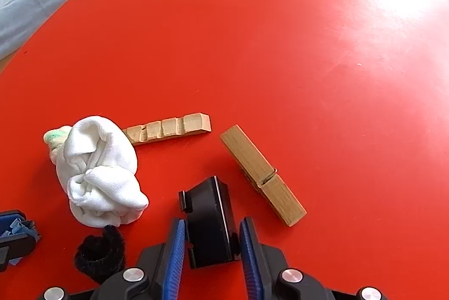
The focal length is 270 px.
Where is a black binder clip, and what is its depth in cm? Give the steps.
Position in the image: (211, 222)
Edge pixels: (202, 182), (216, 264)
Span in the image = sqrt((216 - 202)^2 + (264 - 182)^2) = 83 px
Actual span ≈ 4.0 cm
Depth = focal length * actual span / span in the image = 270 * 4.0 / 83 = 13.0 cm
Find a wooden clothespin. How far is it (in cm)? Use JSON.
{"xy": [262, 173], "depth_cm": 13.2}
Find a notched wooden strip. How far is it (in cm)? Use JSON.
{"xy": [167, 129], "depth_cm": 15.3}
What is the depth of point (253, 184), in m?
0.137
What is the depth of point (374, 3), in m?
0.202
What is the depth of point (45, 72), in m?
0.200
